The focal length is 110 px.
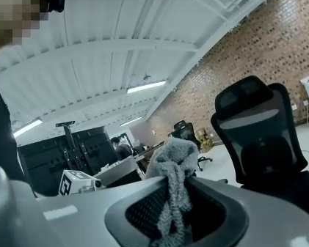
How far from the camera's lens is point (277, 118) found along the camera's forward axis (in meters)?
0.371

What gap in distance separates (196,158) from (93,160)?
1446 mm

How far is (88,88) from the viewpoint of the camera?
2483mm

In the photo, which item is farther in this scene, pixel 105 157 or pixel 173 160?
pixel 105 157

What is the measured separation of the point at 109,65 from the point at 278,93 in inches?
102.29

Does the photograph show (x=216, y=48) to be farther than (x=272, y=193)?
Yes

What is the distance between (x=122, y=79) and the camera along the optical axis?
9.177 ft

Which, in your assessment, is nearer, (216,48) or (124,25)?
(124,25)

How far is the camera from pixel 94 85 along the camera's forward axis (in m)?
2.491

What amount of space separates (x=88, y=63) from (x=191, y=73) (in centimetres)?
263.1

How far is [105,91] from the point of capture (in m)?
2.967

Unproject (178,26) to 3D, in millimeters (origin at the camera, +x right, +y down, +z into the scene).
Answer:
(357, -1911, 1711)

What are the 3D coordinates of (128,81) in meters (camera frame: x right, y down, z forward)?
(-0.737, -1.131, 2.929)

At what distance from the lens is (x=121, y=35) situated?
1.575 metres

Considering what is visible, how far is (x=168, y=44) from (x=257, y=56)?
74.01 inches

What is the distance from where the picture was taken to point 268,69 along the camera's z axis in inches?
50.57

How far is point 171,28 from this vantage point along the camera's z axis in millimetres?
1753
